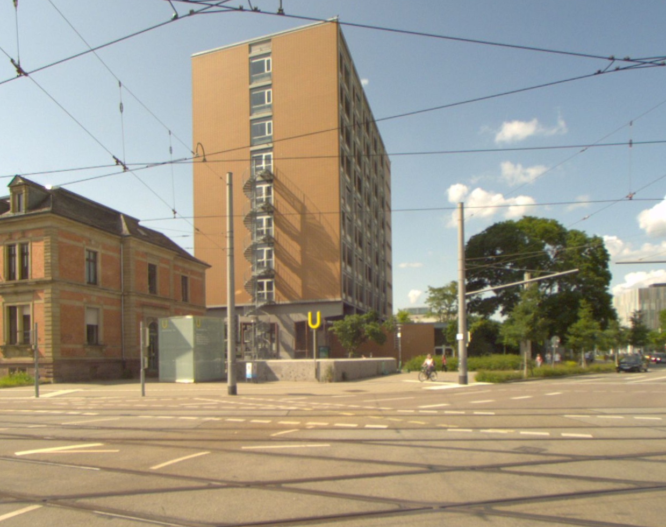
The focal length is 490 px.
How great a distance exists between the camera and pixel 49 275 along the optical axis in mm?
29808

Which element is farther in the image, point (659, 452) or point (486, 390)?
point (486, 390)

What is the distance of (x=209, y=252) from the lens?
5845 cm

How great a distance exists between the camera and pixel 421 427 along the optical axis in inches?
452

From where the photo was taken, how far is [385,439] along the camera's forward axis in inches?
391

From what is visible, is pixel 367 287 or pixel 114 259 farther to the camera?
pixel 367 287

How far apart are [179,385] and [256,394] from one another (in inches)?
279

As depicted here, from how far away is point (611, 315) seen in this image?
6526 centimetres

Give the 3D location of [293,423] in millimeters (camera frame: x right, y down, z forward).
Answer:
(-1009, 3977, 11755)

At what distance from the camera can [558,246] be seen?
70.8 metres

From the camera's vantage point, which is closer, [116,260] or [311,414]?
[311,414]

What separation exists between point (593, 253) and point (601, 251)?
93 cm

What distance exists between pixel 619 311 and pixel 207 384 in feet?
188

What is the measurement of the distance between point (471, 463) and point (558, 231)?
69.1m

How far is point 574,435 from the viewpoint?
10.4 m

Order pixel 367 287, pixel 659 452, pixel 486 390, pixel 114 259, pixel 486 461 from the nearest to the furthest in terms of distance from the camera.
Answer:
pixel 486 461 < pixel 659 452 < pixel 486 390 < pixel 114 259 < pixel 367 287

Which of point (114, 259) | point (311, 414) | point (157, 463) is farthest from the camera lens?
point (114, 259)

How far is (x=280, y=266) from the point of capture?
55916mm

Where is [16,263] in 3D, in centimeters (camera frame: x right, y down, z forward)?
(-2116, -11, 3111)

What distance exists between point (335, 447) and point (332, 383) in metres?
21.3

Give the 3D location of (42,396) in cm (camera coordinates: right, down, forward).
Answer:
(-1399, 621, 2137)

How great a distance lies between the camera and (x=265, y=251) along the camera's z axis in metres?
61.6

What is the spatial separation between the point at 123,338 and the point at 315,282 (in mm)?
24777
